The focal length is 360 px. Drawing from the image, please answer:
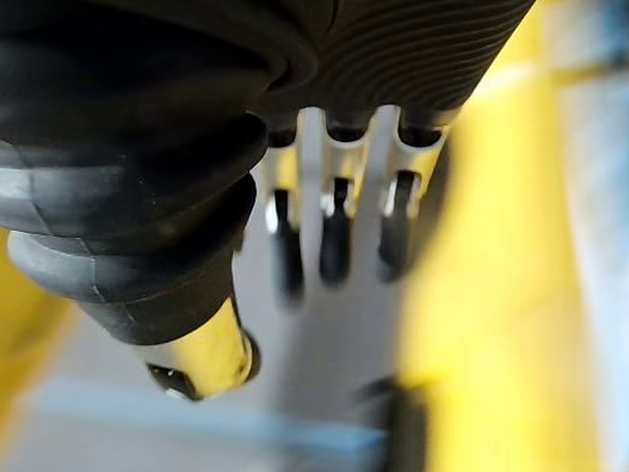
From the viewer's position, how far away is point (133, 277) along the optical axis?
2.45 inches

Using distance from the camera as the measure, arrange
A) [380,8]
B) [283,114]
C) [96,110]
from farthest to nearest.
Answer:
[283,114] > [380,8] > [96,110]

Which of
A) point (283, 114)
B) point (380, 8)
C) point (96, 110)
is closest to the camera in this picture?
point (96, 110)

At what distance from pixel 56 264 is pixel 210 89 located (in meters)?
0.040

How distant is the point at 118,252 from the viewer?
0.198ft

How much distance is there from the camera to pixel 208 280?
7.8cm

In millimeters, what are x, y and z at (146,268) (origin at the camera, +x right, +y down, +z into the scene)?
(-30, 6, 63)

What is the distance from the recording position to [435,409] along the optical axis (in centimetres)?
24.8

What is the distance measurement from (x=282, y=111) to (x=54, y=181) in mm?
66

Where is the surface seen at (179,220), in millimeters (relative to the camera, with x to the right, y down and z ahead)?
(-23, -3, 61)

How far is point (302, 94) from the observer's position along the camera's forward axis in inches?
3.63

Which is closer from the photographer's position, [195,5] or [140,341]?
[195,5]

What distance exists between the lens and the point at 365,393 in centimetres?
37.7

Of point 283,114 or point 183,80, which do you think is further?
point 283,114

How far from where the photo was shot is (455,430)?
0.233 meters

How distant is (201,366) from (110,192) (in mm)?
64

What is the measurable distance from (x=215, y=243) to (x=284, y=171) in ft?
0.244

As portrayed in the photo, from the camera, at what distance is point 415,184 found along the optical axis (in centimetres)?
15.0

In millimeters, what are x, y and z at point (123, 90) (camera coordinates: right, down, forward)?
(-24, -18, 44)

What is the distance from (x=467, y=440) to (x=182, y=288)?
0.748ft

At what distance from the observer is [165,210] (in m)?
0.055

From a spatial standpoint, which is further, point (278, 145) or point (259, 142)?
point (278, 145)
